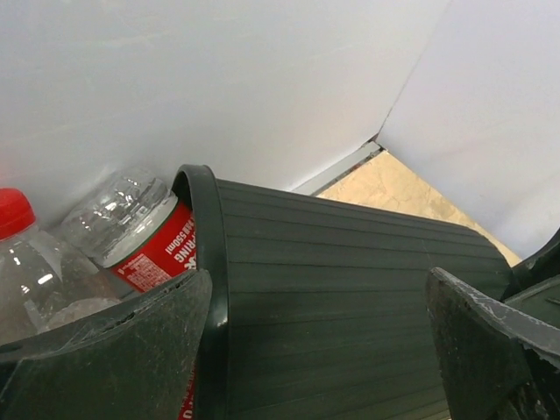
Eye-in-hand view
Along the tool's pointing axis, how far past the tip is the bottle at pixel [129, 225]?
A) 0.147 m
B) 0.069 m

B) 0.069 m

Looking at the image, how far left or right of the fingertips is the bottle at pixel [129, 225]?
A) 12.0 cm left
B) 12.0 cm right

A) 12.0 cm left

